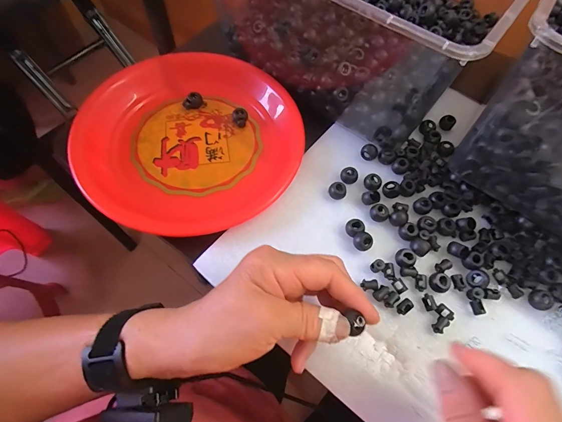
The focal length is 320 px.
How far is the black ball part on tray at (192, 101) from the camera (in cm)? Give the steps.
Opposite edges: (182, 102), (204, 102)
Actual span ≈ 2.5 cm
Apparent span = 204 - 182 = 22 px
Distance = focal length × actual span / apparent span = 320 × 2.5 / 22 = 36.4 cm
